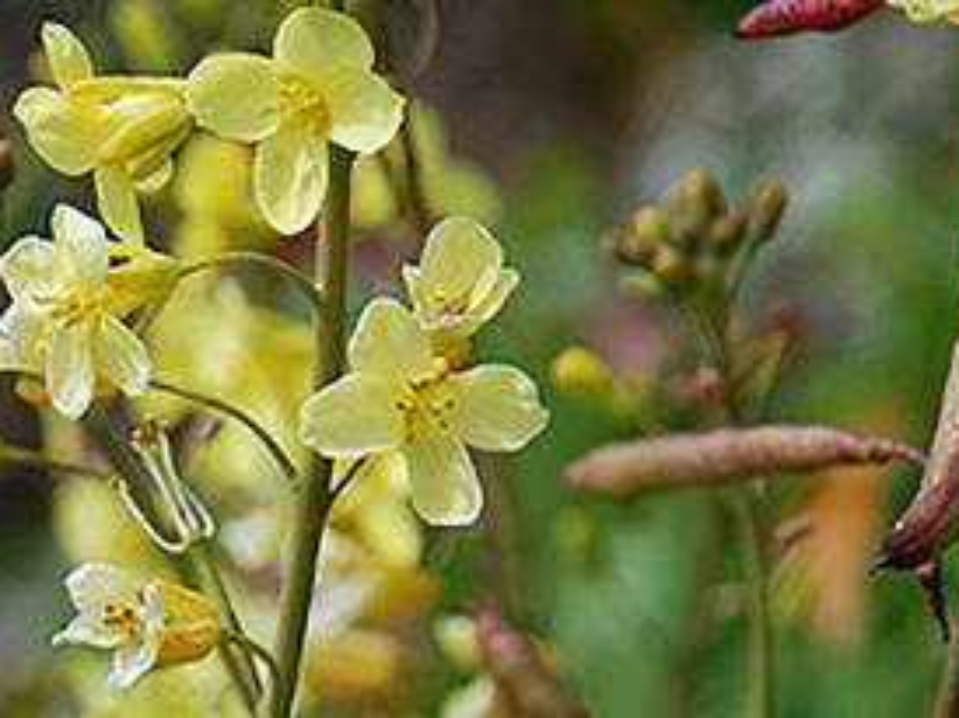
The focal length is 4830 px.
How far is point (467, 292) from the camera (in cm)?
40.0
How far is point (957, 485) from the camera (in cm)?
38.7
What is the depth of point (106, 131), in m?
0.403
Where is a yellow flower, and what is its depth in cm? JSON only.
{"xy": [421, 415], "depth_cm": 40.0}
